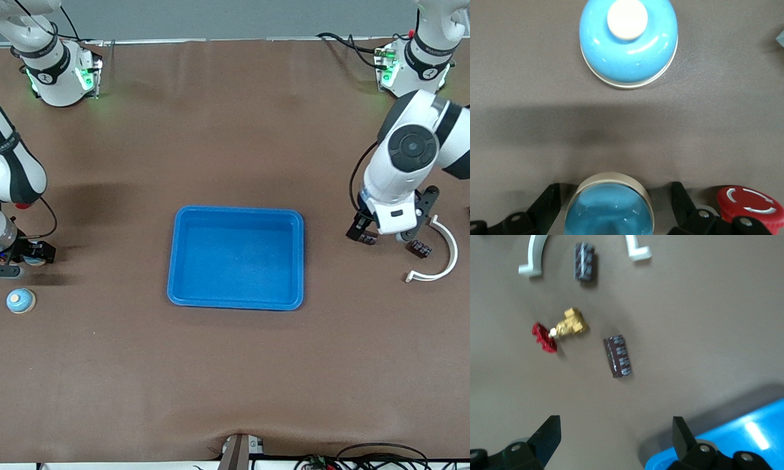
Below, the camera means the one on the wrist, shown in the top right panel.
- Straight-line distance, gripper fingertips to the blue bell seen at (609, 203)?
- From the end effector fingertips to the blue bell seen at (609, 203) it is 52 millimetres.
